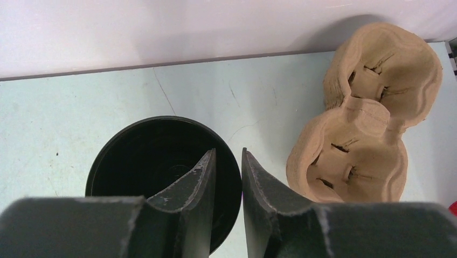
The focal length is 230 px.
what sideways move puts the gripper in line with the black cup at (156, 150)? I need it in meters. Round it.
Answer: left 0.05 meters
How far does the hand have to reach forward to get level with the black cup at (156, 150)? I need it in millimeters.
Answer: about 17 millimeters
